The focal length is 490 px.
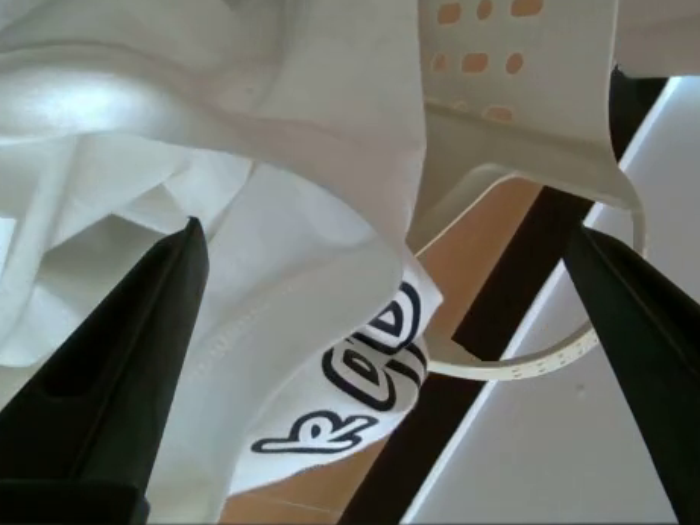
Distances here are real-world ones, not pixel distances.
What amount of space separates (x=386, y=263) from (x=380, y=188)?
0.02 meters

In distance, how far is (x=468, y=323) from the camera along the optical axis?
0.75m

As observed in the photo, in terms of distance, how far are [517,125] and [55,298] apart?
25.3 cm

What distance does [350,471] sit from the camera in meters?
0.75

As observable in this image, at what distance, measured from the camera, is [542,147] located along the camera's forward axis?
27.6cm

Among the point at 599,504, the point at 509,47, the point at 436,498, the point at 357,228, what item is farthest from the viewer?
the point at 436,498

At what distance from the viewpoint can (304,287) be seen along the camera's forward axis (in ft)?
0.52

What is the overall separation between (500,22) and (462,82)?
0.04 meters

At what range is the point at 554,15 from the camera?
286mm

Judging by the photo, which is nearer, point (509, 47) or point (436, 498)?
point (509, 47)

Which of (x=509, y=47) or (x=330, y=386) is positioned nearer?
(x=330, y=386)

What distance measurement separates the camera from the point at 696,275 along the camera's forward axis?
0.56 meters

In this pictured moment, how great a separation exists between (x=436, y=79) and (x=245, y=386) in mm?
266

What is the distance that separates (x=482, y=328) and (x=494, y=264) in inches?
4.04

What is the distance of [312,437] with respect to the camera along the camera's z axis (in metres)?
0.18

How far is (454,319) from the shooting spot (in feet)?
2.48

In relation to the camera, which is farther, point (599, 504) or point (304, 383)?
point (599, 504)

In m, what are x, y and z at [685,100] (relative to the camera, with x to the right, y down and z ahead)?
(0.454, -0.219, 0.659)

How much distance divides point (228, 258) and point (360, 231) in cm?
4.4

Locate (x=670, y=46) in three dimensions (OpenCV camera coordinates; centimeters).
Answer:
(43.1, -29.1, 65.6)

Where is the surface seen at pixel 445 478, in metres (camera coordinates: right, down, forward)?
(0.132, 0.296, 0.671)

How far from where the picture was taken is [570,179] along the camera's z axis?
0.845ft

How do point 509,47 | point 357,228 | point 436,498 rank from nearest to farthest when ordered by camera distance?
point 357,228 → point 509,47 → point 436,498
